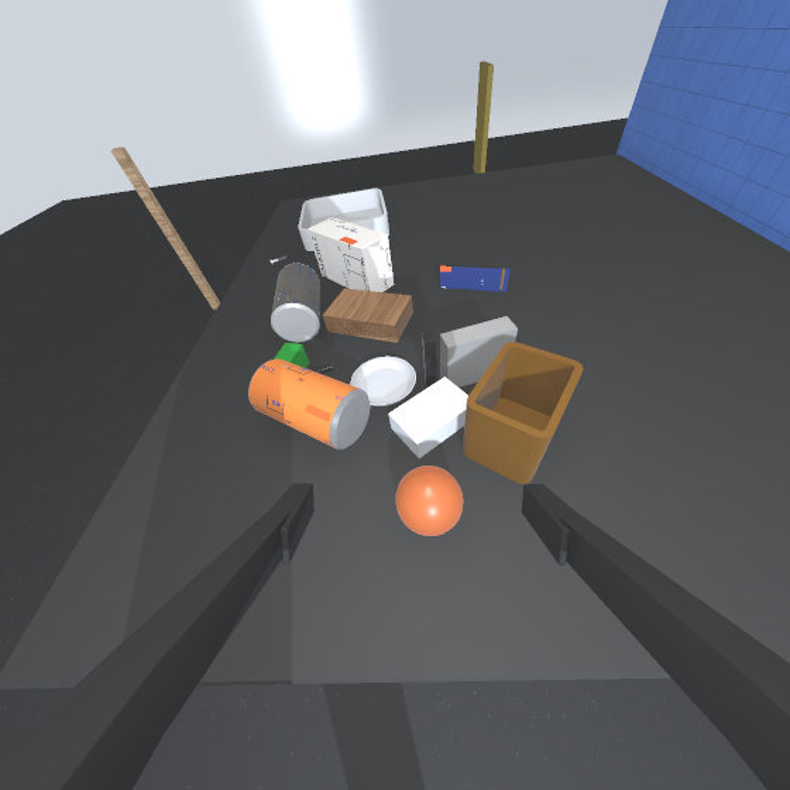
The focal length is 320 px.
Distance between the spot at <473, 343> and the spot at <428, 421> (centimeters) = 10
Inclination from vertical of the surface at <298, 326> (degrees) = 0
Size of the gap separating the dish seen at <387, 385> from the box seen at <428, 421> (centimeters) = 2
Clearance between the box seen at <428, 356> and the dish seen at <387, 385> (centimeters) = 1
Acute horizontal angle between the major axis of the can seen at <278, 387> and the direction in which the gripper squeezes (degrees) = 29
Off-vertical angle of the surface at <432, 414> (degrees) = 90
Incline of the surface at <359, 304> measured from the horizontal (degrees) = 0
